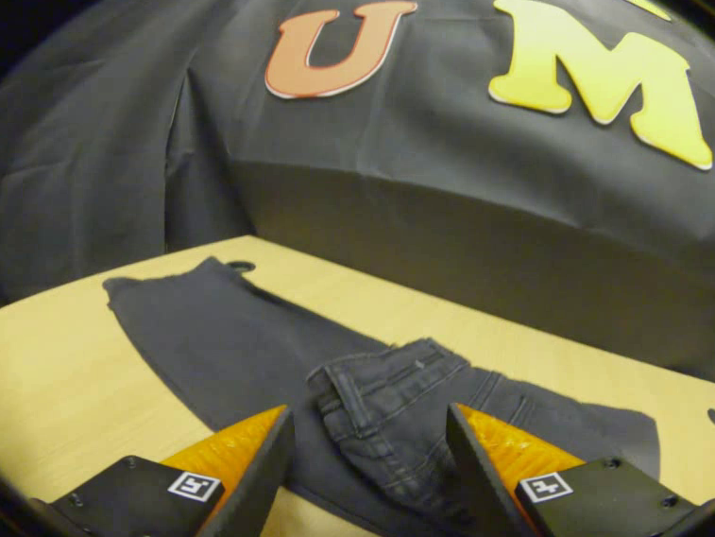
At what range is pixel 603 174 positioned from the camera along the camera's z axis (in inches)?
10.78

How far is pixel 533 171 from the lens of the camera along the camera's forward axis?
12.59 inches

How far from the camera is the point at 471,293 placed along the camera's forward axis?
435mm

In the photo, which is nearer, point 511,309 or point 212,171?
point 511,309

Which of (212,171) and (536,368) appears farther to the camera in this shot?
(212,171)

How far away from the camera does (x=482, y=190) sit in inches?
13.89

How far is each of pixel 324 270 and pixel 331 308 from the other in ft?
0.48

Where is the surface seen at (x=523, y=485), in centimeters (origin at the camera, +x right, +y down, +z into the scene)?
(4.8, 7.0, 5.5)

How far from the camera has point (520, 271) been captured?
37.6 cm

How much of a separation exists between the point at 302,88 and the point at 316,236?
1.026ft

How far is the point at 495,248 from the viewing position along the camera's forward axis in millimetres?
380

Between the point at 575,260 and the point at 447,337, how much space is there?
0.695 feet

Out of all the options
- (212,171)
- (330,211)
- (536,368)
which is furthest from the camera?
(212,171)

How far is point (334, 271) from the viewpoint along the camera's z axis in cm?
51.3

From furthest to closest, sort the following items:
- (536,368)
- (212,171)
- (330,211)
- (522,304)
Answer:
(212,171), (330,211), (522,304), (536,368)

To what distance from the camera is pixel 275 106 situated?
1.552ft

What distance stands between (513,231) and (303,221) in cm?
34.9

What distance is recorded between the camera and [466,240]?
39.7 centimetres

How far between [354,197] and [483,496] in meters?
0.44

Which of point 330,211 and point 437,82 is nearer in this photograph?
point 437,82

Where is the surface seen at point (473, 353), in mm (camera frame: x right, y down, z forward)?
(134, 110, 318)

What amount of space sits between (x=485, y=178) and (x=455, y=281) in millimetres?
180

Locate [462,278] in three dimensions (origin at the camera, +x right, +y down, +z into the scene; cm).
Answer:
(15.6, 1.5, 43.0)
